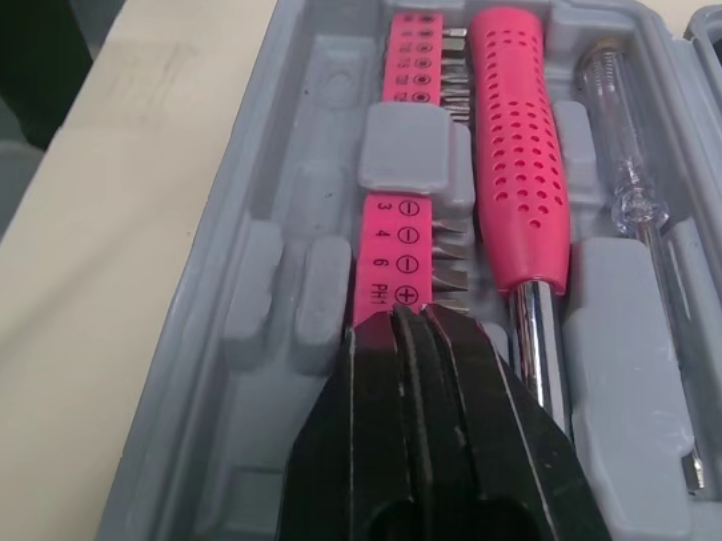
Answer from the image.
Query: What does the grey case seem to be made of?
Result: The grey case seems to be made of moulded plastic.
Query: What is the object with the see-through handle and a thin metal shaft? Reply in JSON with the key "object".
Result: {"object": "screwdriver"}
Query: Depth reading at the pink bit strip near column 398, row 231? Measure in centimetres.
Result: about 11.6 cm
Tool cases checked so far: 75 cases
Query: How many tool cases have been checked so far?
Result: 75 cases
Query: closer one? point column 420, row 309 / the pink screwdriver near column 518, row 145
Result: point column 420, row 309
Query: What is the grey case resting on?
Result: A cream-coloured surface
Query: Would you say point column 669, row 363 is behind point column 209, row 65, depth-wise, from the camera's view? (yes/no)
Result: no
Query: delta depth point column 288, row 39 vs point column 416, row 307? Measure in centimetres.
Result: about 4.3 cm
